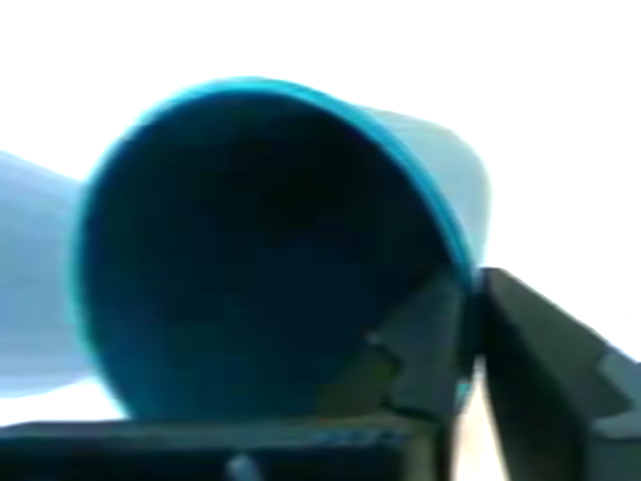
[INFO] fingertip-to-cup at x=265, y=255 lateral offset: 5.0 cm left
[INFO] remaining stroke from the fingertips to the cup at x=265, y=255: 5.5 cm
